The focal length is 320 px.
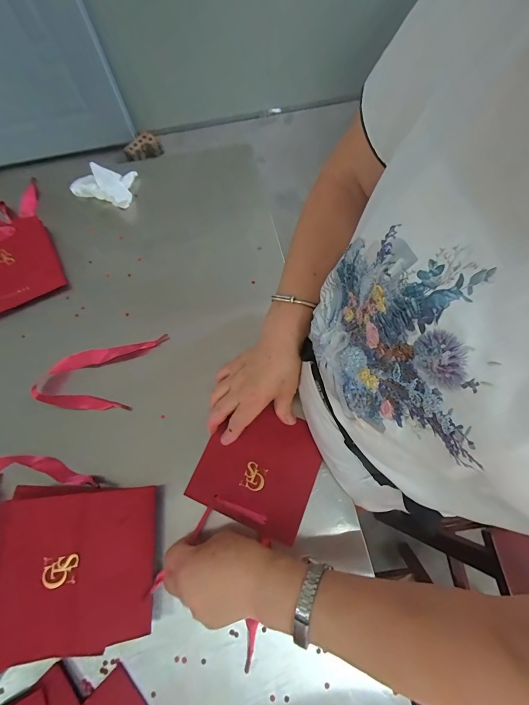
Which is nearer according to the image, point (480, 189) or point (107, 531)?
point (480, 189)

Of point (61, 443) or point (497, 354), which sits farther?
point (61, 443)

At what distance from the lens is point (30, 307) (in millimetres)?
478

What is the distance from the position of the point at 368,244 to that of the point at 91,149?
2.143 meters

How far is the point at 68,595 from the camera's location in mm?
317

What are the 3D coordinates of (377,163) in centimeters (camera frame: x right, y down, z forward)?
(10.6, -17.7, 29.7)

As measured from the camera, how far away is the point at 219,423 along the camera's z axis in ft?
1.292

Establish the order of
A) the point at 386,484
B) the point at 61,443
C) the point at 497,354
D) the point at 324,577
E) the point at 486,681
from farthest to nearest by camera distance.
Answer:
the point at 61,443
the point at 386,484
the point at 324,577
the point at 486,681
the point at 497,354

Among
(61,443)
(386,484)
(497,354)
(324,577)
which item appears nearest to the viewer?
(497,354)

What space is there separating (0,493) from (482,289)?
0.547m

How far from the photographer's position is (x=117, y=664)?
0.333 metres

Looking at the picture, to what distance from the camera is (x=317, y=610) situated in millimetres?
251

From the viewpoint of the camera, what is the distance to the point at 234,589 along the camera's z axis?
11.24 inches

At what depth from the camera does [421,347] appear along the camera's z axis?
0.197 metres

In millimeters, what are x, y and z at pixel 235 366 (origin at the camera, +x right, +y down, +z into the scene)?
(-37, 17, 399)

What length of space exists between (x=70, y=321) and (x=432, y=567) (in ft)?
4.439

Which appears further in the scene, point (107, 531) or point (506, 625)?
point (107, 531)

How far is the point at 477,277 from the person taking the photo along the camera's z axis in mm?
170

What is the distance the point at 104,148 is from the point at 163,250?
173.9cm

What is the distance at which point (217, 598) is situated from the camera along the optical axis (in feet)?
0.939

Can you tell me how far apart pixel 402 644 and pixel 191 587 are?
0.573ft

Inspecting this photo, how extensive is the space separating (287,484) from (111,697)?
0.885 feet

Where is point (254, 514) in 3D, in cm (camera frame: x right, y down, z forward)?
(-1.2, 18.8, 36.9)
